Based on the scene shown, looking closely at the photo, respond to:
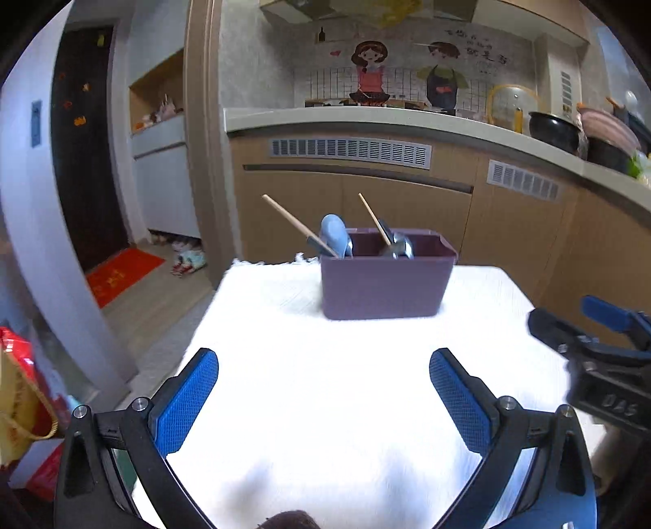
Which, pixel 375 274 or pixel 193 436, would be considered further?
pixel 375 274

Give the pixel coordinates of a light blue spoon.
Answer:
[333, 236]

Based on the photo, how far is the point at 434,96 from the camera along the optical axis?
3.080 feet

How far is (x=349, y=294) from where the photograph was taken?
0.330 m

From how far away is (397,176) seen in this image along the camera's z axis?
2.452 ft

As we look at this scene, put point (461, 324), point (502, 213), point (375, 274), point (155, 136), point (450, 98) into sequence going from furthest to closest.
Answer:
point (155, 136) → point (450, 98) → point (502, 213) → point (461, 324) → point (375, 274)

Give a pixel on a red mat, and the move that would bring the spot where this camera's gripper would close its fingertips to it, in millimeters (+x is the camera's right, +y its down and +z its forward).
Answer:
(122, 274), offset (-1483, -55, 1276)

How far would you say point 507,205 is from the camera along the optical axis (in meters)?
0.628

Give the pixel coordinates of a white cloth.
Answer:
(345, 386)

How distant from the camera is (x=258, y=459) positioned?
0.187 m

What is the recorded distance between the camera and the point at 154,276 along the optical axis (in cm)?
138.2

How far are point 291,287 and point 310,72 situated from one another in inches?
54.32

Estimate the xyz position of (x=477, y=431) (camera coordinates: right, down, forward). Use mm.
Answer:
(51, 51, 60)

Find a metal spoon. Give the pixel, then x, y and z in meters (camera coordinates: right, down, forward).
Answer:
[401, 245], at (0.104, -0.042, 0.327)

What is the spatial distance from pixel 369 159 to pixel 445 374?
2.601ft

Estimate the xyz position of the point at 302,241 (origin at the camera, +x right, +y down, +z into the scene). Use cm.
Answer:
(-9.1, -14.6, 102.9)

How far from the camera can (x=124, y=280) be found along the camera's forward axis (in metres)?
1.339

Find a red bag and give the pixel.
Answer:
(20, 386)

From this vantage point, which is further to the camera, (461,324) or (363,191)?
(363,191)

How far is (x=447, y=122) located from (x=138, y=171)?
2079mm

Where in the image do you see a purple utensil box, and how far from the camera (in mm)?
[386,285], 321 mm

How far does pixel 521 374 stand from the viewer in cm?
24.5

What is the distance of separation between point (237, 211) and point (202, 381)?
1.103 metres
